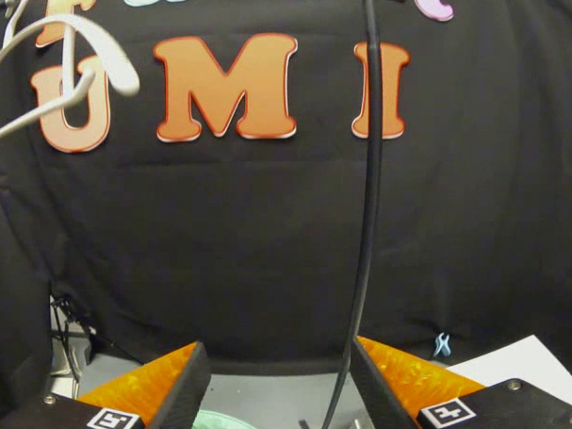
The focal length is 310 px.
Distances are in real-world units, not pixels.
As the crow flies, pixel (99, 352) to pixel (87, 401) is 144.1 cm.
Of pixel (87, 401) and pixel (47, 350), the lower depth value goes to pixel (87, 401).
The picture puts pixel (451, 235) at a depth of 93.7 cm.
